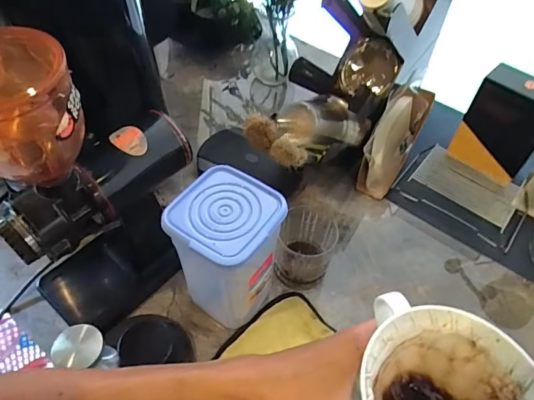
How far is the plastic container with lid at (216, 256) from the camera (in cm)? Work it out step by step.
Opposite edges: (226, 165), (227, 327)
Real size: about 19.4 cm
Apparent size = sqrt((227 - 226)^2 + (327 - 165)^2) = 162 px
Focal length: about 420 px
Depth = focal length * real size / apparent size = 420 * 19.4 / 162 = 50.3 cm
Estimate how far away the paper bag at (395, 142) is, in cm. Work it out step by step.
Opposite edges: (418, 87), (365, 194)
Real size: about 19.2 cm
Apparent size = sqrt((418 - 365)^2 + (194 - 87)^2) = 119 px
Depth = focal length * real size / apparent size = 420 * 19.2 / 119 = 67.8 cm
